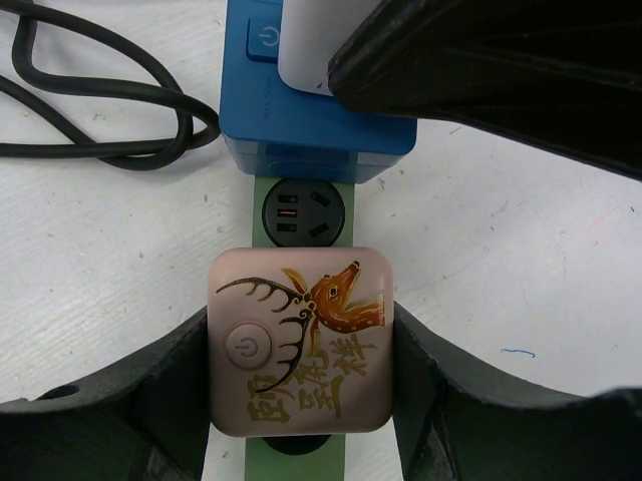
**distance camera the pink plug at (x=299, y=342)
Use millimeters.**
The camera is 116 millimeters from the pink plug at (x=299, y=342).

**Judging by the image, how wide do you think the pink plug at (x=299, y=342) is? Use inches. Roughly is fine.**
About 2 inches.

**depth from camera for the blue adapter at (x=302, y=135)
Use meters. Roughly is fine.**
Roughly 0.11 meters.

